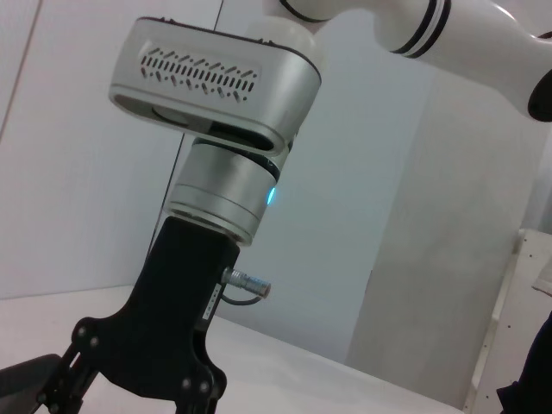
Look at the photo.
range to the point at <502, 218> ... 1.77 m
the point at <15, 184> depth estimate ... 0.63 m
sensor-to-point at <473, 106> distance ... 1.80 m
